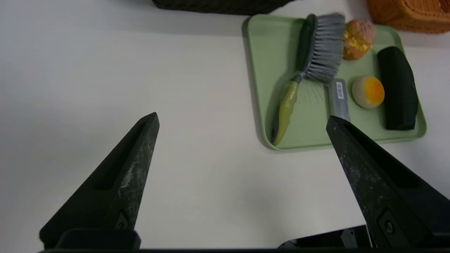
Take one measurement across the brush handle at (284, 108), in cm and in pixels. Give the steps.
Real size ≈ 11.6 cm
Edges: (273, 144), (294, 81)
Apparent size = √((294 − 273)² + (144 − 81)²) = 66 px
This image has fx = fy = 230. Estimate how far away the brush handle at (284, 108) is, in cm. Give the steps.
Distance from the camera = focal length × real size ÷ apparent size = 230 × 11.6 ÷ 66 = 40.4 cm
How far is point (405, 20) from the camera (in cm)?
48.8
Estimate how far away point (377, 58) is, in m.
0.503
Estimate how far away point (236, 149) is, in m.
0.377
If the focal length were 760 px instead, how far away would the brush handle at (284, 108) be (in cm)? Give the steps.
Distance from the camera = focal length × real size ÷ apparent size = 760 × 11.6 ÷ 66 = 133.6 cm
